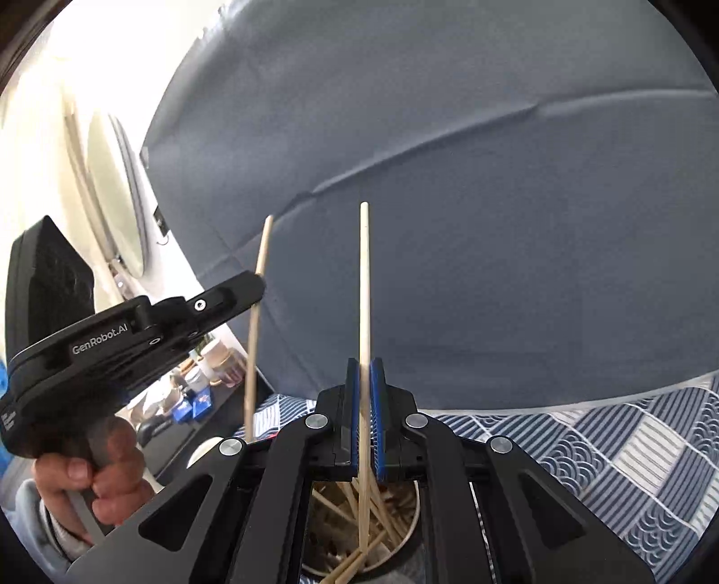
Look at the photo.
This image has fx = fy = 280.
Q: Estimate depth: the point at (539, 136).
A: 0.133 metres
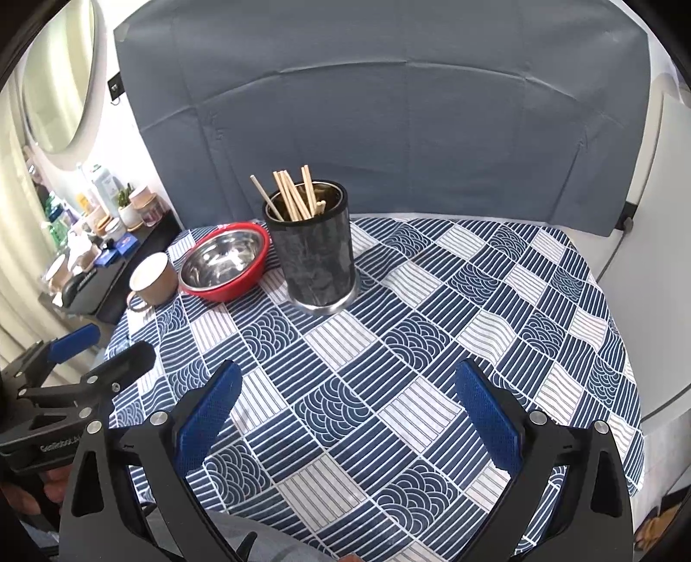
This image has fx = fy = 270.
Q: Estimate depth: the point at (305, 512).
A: 0.211 metres
